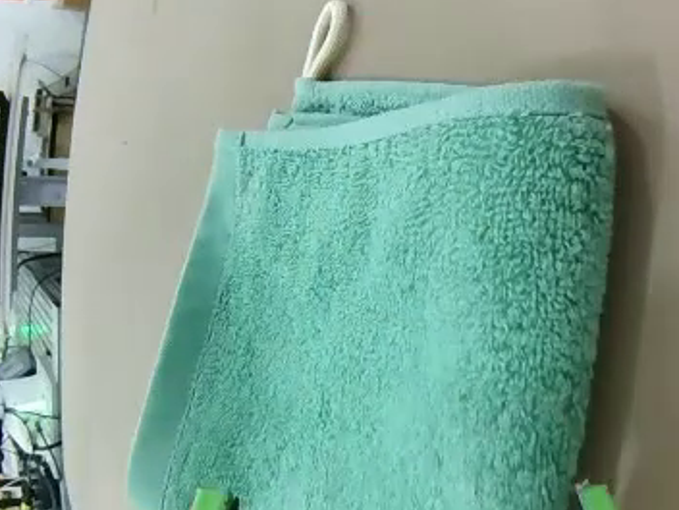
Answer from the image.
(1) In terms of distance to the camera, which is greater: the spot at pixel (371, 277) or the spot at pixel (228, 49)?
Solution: spot at pixel (228, 49)
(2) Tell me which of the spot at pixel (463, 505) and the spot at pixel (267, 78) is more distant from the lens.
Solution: spot at pixel (267, 78)
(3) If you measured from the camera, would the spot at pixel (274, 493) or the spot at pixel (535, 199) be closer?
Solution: spot at pixel (535, 199)
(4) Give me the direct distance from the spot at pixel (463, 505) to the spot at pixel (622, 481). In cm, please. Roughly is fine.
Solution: 4
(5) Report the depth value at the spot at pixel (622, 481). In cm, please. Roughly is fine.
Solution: 15
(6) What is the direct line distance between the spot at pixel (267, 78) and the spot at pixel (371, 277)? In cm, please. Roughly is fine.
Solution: 15
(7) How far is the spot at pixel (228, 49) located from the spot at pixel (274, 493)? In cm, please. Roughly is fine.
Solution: 22
